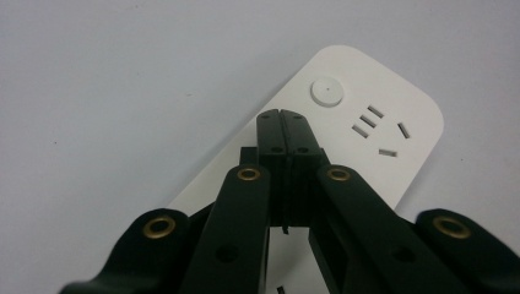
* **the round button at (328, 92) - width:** 0.015 m
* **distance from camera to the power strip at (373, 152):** 0.114 m
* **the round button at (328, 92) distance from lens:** 0.123 m
